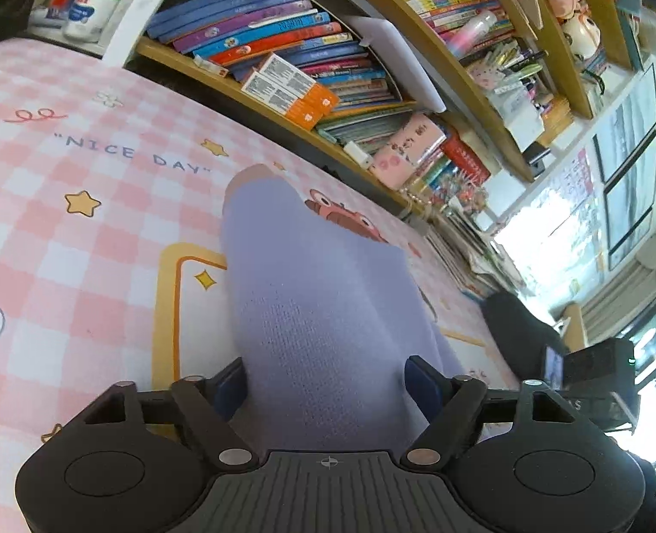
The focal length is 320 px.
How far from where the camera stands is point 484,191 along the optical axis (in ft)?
2.602

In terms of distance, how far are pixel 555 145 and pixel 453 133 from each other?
13.56 inches

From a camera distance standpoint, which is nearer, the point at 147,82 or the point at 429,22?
the point at 147,82

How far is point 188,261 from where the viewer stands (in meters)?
0.187

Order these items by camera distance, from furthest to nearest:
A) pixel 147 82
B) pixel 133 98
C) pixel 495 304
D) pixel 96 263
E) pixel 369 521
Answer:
pixel 495 304 → pixel 147 82 → pixel 133 98 → pixel 96 263 → pixel 369 521

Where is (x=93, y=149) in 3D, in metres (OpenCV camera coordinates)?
(-0.181, -0.094, 0.189)

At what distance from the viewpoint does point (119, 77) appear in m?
0.297

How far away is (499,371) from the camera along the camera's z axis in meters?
0.456

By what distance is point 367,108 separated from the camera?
0.561m

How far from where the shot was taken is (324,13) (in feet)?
1.393

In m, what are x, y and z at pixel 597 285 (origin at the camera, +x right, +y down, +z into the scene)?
(2.770, 0.150, 2.447)

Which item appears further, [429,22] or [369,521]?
[429,22]

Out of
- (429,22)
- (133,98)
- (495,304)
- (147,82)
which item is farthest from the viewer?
(495,304)

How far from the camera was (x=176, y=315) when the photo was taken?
0.154 metres

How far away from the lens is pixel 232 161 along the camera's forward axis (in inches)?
13.09

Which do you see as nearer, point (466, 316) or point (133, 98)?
point (133, 98)

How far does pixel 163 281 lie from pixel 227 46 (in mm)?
457

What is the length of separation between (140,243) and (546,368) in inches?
22.46

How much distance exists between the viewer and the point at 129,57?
323 mm

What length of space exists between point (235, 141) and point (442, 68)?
0.447 m

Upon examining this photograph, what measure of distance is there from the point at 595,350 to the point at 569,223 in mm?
1734

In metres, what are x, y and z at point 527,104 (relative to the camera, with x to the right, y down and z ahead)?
(0.431, -0.362, 0.539)

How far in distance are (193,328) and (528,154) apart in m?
0.838
